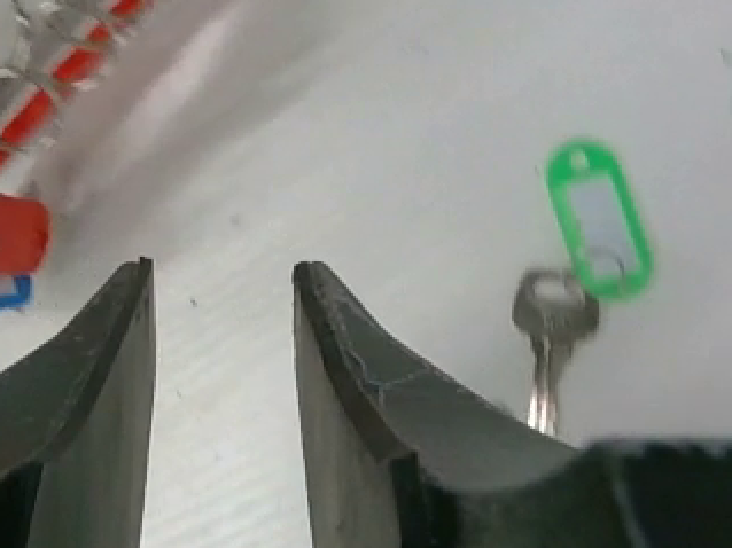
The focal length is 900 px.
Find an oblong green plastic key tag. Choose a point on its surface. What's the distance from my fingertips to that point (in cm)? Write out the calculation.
Where the fingertips would meet: pixel (225, 278), depth ≈ 14.9 cm
Oblong green plastic key tag: pixel (606, 241), depth ≈ 26.7 cm
Ahead = object depth - fingertip depth = 26.7 - 14.9 = 11.8 cm
Right of the fingertips ≈ 11.3 cm
Down from the fingertips ≈ 0.3 cm
Straight-line distance = sqrt(ahead^2 + right^2 + down^2) = sqrt(11.8^2 + 11.3^2 + 0.3^2) = 16.3 cm
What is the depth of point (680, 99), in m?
0.266
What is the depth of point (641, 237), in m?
0.266
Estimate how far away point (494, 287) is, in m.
0.274
